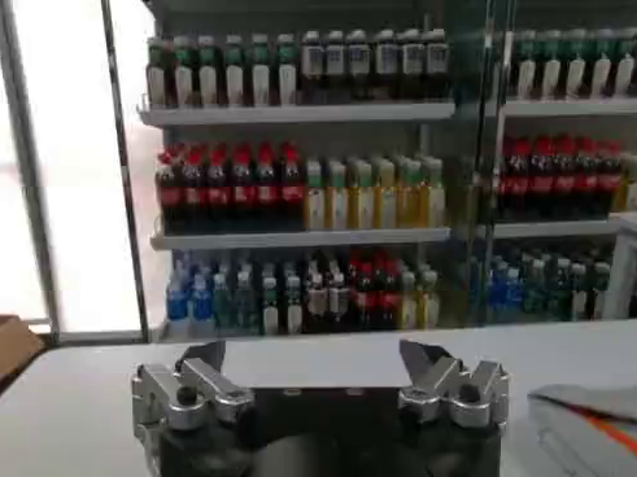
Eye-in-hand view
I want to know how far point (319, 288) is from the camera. 1.33 m
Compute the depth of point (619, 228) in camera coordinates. 1.20 m
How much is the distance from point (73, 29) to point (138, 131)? 0.53 m
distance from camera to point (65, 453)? 0.34 m
